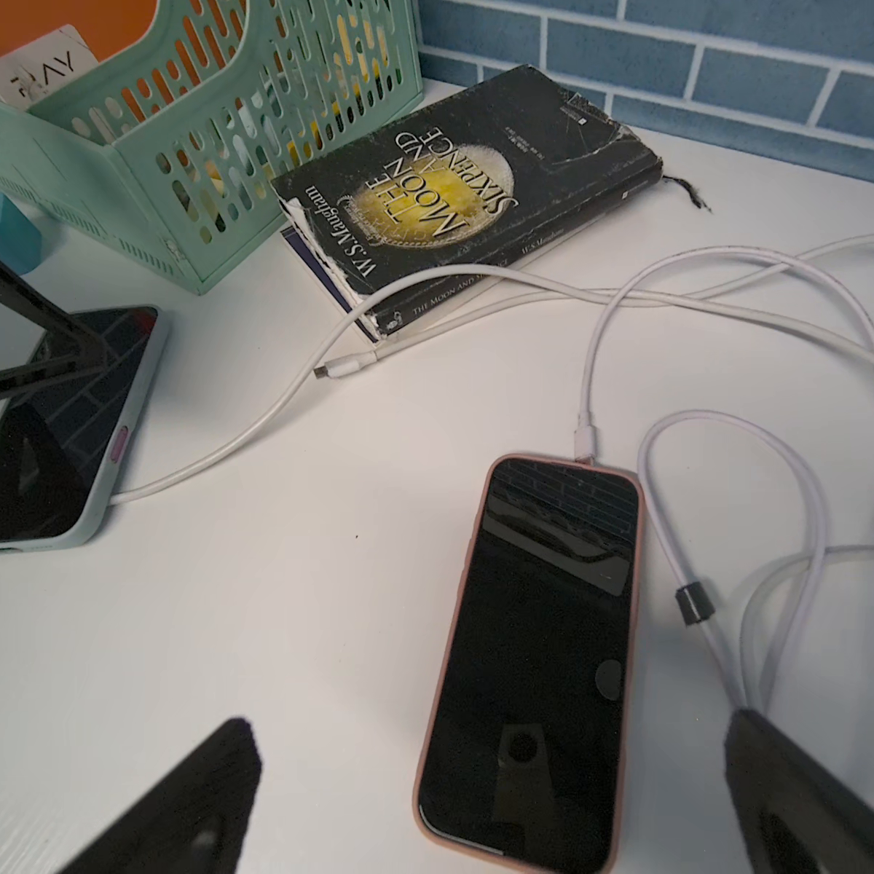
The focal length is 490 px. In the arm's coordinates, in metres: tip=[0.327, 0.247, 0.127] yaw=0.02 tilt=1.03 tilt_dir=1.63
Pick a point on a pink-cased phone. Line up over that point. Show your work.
Pink-cased phone: at (545, 642)
Where the gripper would land: (499, 760)
Gap right in the picture ≈ 0.020 m
Gap up in the picture ≈ 0.040 m
Picture right, in the arm's axes = (cos(yaw), sin(yaw)) = (cos(0.02), sin(0.02)) = (1.000, 0.020)
Picture up, in the arm's axes = (-sin(yaw), cos(yaw)) = (-0.020, 1.000)
Move = gap right × picture right + gap up × picture up = 0.020 × (1.000, 0.020) + 0.040 × (-0.020, 1.000) = (0.019, 0.040) m
Target = tip + move = (0.327, 0.247) + (0.019, 0.040) = (0.346, 0.287) m
Distance to move = √(0.019² + 0.040²) = 0.044 m
Lined up before the move (within 0.02 m)? 0.044 ≥ 0.02, so no
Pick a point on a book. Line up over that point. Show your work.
Book: at (469, 198)
Where the gripper would land: (499, 760)
Gap right in the picture ≈ -0.013 m
Gap up in the picture ≈ 0.291 m
Picture right, in the arm's axes = (cos(yaw), sin(yaw)) = (cos(0.02), sin(0.02)) = (1.000, 0.020)
Picture up, in the arm's axes = (-sin(yaw), cos(yaw)) = (-0.020, 1.000)
Move = gap right × picture right + gap up × picture up = -0.013 × (1.000, 0.020) + 0.291 × (-0.020, 1.000) = (-0.019, 0.291) m
Target = tip + move = (0.327, 0.247) + (-0.019, 0.291) = (0.308, 0.538) m
Distance to move = √((-0.019)² + 0.291²) = 0.292 m
Lined up before the move (within 0.02 m)? 0.292 ≥ 0.02, so no
